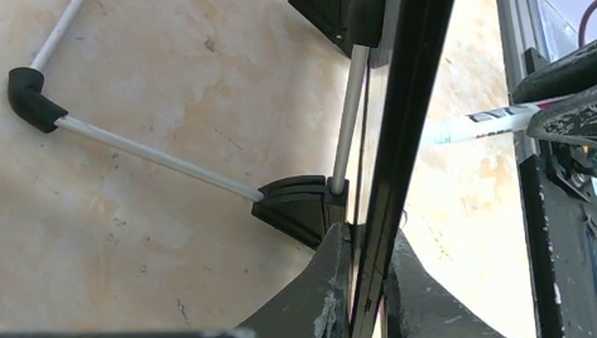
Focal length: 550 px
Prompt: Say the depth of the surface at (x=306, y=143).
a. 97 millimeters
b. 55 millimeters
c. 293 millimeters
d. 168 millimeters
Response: c

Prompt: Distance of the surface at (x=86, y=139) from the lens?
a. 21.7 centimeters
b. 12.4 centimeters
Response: a

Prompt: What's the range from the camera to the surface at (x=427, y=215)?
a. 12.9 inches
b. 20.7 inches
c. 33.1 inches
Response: a

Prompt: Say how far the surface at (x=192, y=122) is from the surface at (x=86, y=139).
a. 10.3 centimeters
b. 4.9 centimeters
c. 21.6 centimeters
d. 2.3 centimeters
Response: b

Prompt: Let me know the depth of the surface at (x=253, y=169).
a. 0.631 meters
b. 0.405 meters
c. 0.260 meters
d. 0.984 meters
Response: c

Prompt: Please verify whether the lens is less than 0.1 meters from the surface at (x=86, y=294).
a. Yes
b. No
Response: b

